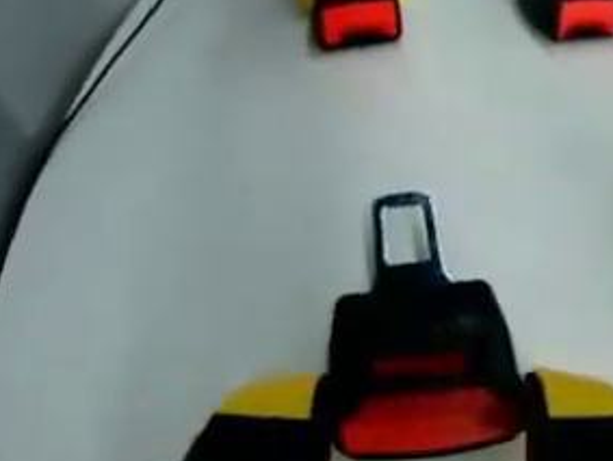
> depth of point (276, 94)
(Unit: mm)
237 mm
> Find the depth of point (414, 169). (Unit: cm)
18.2 cm
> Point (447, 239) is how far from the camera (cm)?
15.8 cm
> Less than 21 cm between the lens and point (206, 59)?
no
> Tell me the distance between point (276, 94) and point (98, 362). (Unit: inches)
6.3 in
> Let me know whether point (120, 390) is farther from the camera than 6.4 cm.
yes
